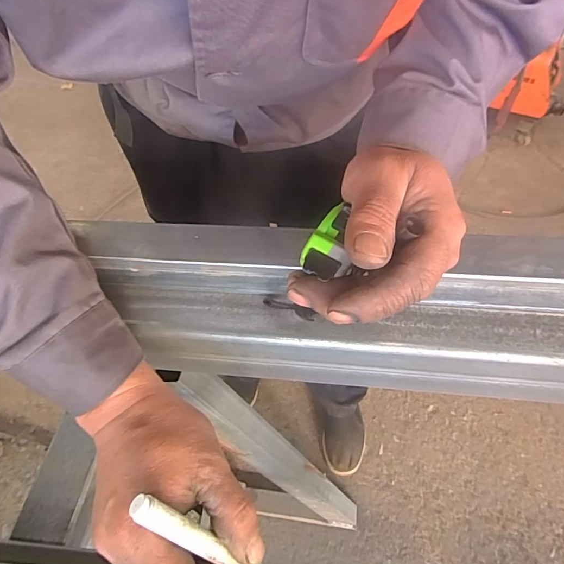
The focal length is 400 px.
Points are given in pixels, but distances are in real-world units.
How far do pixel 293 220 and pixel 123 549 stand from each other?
0.421m

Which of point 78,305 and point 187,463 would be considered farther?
point 78,305

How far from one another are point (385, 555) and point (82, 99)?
7.152ft

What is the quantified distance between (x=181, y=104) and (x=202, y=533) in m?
0.394

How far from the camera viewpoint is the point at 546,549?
0.890 meters

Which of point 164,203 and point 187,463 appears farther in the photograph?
point 164,203

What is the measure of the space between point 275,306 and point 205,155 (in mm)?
311

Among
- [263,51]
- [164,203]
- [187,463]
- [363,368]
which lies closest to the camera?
[187,463]

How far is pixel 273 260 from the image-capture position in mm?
290

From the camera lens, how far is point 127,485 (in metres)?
0.224

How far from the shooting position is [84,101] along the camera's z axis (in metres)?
1.953

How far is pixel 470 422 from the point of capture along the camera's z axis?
1.048 m

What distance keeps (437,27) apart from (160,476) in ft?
1.072

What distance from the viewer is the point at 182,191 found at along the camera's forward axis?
1.770 ft

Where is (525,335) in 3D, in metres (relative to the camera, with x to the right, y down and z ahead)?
(0.172, 0.037, 0.285)

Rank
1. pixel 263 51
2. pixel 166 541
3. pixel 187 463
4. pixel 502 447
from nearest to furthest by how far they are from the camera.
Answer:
pixel 166 541
pixel 187 463
pixel 263 51
pixel 502 447

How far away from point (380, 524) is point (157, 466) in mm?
896

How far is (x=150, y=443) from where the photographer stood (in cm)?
23.5

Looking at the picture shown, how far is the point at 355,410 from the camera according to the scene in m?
1.032

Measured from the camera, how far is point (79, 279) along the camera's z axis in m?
0.268

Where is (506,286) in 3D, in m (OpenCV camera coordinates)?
(0.153, 0.003, 0.274)

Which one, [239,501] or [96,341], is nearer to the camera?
[239,501]

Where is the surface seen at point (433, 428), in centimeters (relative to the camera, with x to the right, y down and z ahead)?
(39.1, 37.6, 104.6)
